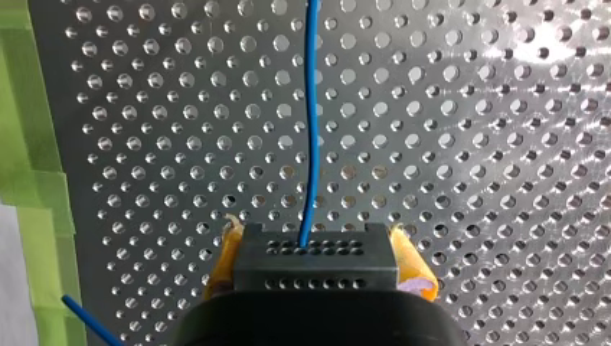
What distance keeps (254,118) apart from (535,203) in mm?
186

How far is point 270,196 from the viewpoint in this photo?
0.947ft

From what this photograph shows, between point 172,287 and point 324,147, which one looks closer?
point 324,147

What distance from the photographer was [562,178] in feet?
0.882

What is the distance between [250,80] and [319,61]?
0.144ft

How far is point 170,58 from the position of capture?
0.268 metres

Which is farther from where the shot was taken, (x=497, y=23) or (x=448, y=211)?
(x=448, y=211)

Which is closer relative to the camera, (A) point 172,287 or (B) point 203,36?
(B) point 203,36

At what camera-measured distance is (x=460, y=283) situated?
0.971ft

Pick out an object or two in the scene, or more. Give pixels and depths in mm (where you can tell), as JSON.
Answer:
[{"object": "blue cable", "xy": [311, 130]}, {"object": "black connector", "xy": [316, 267], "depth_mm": 106}, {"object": "perforated table", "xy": [469, 144], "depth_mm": 267}]

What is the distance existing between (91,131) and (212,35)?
0.104m

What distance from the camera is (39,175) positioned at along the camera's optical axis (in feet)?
0.979

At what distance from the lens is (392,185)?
0.284 meters

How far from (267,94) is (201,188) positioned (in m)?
0.077

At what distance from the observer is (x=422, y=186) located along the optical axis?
28.1 cm

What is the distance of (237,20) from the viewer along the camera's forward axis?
0.846 ft

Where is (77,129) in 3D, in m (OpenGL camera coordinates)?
(-0.151, 0.037, -0.286)

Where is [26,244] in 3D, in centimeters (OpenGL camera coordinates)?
(-20.4, -4.3, -31.6)
